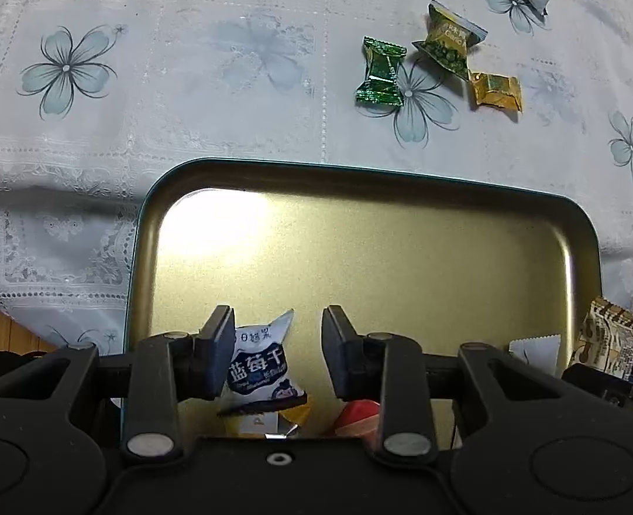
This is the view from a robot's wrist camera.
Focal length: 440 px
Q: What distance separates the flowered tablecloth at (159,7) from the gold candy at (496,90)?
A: around 10.5 in
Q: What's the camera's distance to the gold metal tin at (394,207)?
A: around 10.9 in
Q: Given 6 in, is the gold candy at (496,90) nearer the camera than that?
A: no
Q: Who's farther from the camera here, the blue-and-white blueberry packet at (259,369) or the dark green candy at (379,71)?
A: the dark green candy
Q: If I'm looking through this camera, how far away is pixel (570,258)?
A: around 11.7 in
